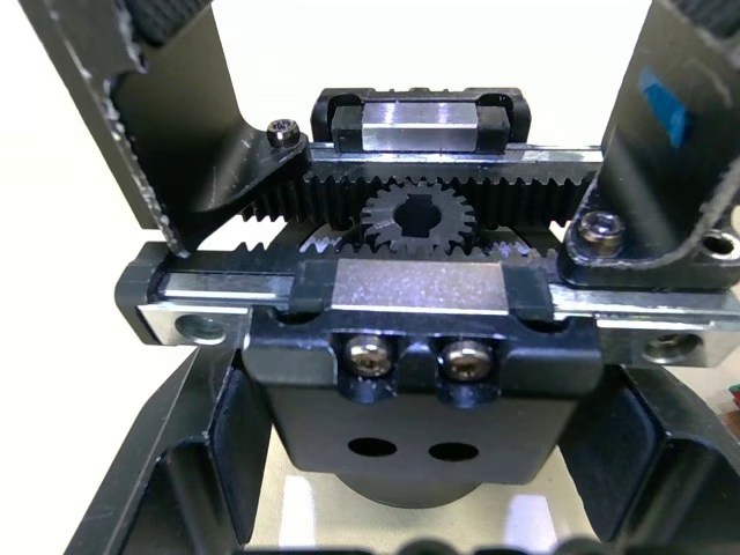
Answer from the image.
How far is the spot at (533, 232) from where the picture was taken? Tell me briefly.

That's 0.073 m.

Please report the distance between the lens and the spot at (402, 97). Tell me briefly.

I'd say 0.074 m.

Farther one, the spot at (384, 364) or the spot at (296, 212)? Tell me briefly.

That's the spot at (296, 212).

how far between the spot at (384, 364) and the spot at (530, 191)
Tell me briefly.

Approximately 0.036 m.

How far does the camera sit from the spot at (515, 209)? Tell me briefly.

That's 0.071 m.

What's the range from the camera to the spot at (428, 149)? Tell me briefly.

I'd say 0.070 m.

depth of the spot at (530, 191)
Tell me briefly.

Maybe 0.068 m.

